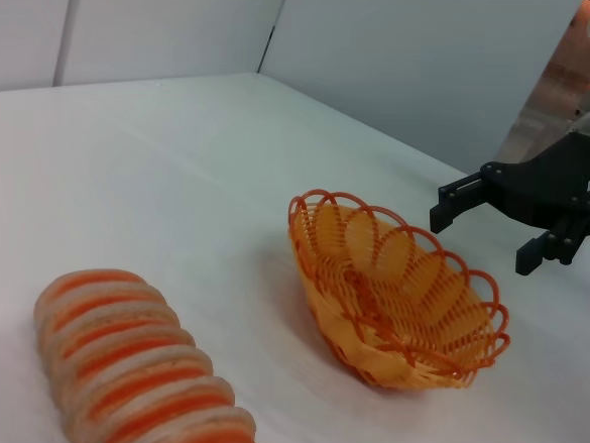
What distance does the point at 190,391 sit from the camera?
23.5cm

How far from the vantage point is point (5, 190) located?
0.38 metres

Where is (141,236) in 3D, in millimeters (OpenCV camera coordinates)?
(-97, 10, 387)

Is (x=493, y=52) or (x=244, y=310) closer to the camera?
(x=244, y=310)

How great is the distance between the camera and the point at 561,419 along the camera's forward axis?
385 mm

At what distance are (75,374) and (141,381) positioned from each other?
0.03m

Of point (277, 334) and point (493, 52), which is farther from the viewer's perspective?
point (493, 52)

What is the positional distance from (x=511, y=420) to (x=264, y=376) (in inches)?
6.10

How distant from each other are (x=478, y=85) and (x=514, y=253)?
10.95 inches

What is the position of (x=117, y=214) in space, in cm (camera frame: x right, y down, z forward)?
(-11.6, -0.5, 40.0)

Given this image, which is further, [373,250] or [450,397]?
[373,250]

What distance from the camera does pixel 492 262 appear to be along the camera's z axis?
577mm

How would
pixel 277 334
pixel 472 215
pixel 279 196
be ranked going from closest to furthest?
pixel 277 334
pixel 279 196
pixel 472 215

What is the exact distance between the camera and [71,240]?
1.166 feet

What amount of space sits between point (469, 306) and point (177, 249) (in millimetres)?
187

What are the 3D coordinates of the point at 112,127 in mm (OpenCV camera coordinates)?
(-155, -80, 521)

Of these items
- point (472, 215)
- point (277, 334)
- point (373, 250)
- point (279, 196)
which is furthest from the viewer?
point (472, 215)

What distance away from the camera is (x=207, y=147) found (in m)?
0.56

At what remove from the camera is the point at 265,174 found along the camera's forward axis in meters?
0.56

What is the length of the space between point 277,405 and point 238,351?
0.125 ft

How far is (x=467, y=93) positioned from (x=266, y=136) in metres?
0.31

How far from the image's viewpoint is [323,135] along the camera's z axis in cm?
73.7

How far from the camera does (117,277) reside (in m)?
0.28
